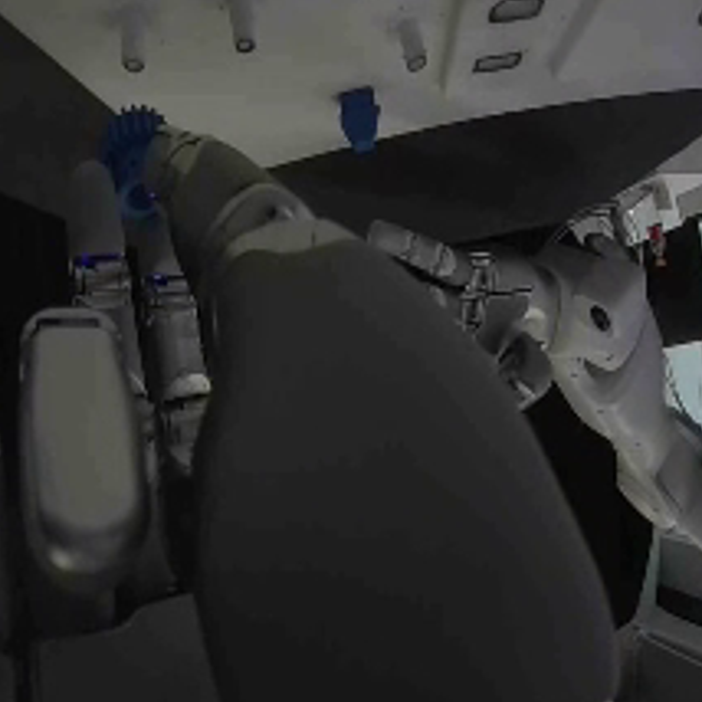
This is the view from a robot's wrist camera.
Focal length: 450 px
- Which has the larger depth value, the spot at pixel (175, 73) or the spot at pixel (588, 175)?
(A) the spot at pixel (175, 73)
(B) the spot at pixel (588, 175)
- B
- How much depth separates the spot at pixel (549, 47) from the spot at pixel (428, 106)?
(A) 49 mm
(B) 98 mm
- A
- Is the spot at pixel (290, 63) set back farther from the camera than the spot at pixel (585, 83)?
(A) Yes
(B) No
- B
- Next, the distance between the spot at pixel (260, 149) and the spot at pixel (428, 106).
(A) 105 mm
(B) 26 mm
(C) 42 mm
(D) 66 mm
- A
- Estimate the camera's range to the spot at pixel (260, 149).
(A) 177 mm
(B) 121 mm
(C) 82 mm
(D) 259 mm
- D
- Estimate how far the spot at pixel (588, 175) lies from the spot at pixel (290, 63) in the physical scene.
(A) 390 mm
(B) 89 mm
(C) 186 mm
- A
